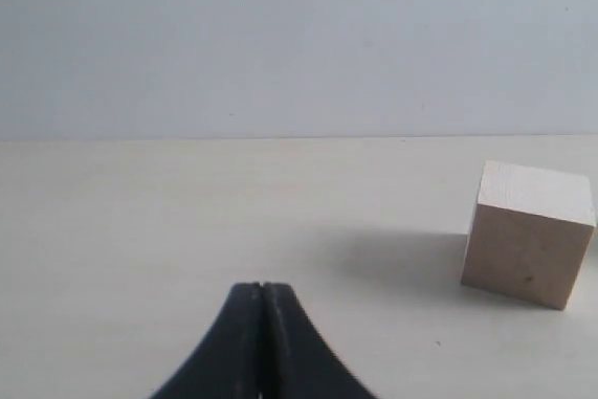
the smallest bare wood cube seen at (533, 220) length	11 cm
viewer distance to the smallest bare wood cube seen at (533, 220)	38 cm
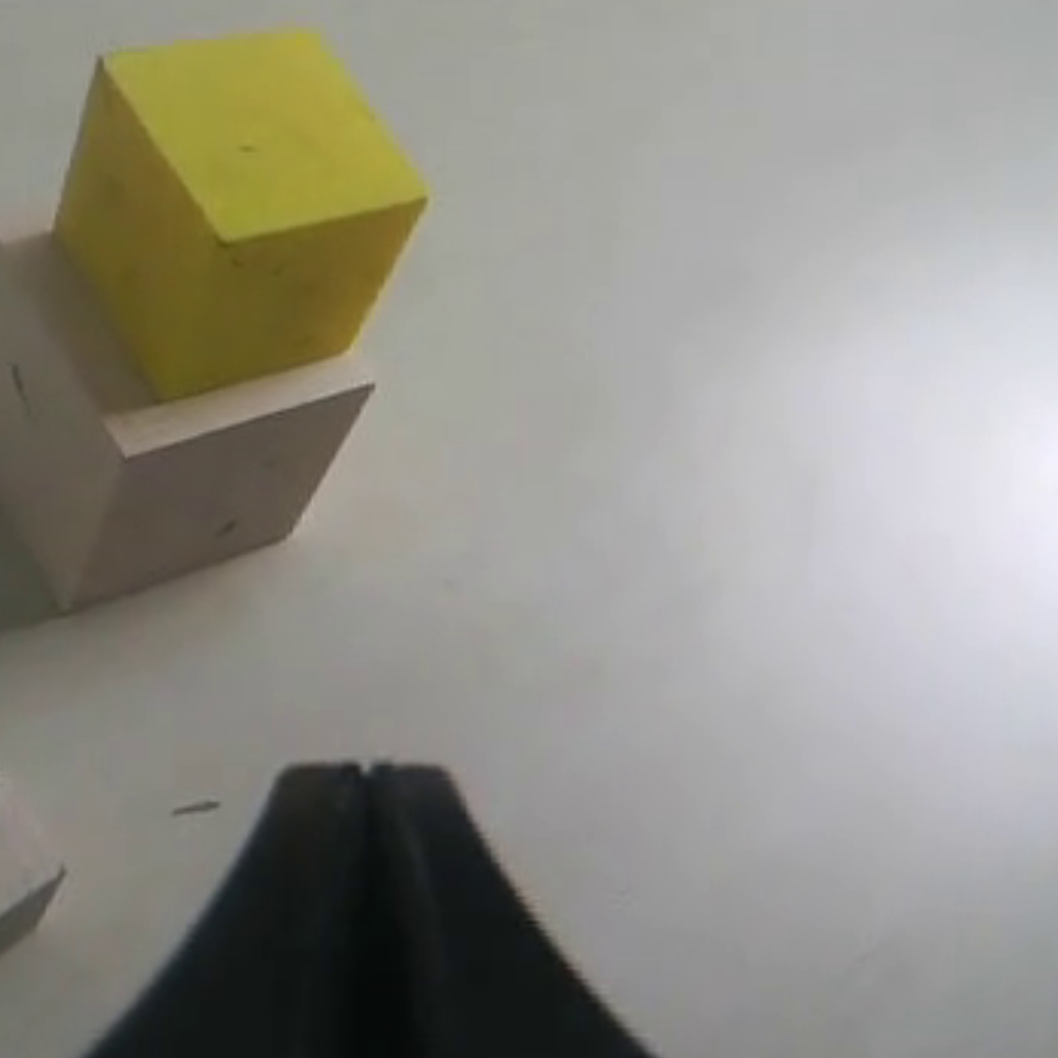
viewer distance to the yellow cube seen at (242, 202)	33 cm
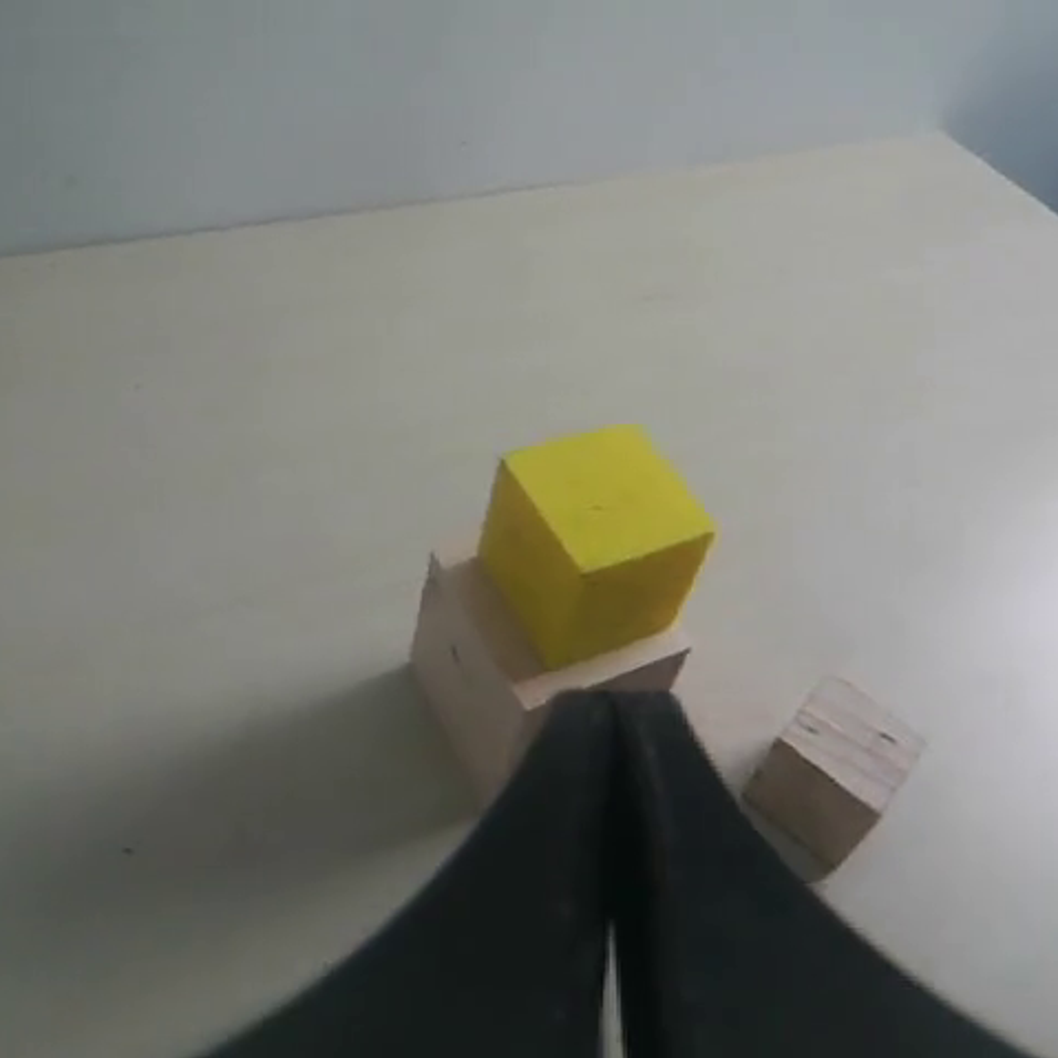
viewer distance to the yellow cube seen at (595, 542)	37 cm
